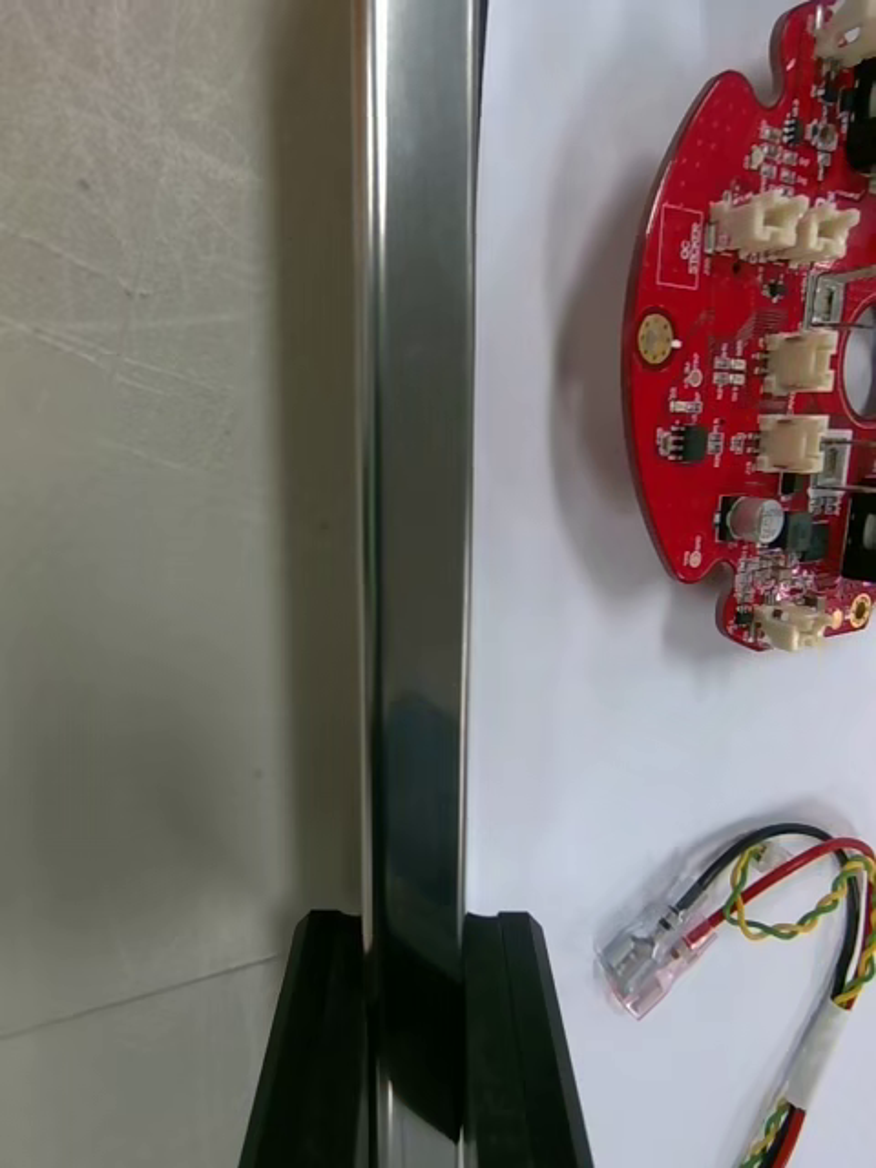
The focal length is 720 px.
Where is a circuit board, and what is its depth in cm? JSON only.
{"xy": [767, 329], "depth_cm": 11.5}
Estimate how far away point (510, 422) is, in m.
0.109
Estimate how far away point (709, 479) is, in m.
0.116
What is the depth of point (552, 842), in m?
0.125
